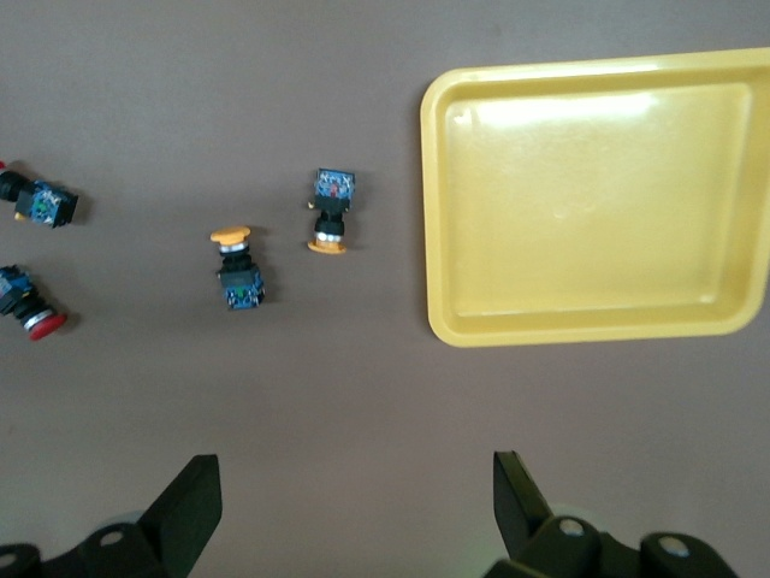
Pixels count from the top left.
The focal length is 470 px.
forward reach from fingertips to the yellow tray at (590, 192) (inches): 12.1
